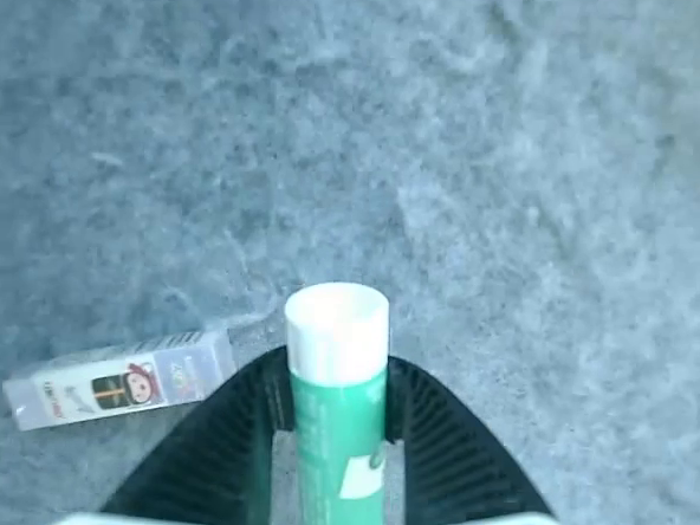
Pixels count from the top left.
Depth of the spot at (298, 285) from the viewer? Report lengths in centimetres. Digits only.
15.5
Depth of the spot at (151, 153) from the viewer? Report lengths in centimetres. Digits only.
14.6
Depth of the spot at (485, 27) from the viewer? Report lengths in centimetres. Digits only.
13.7
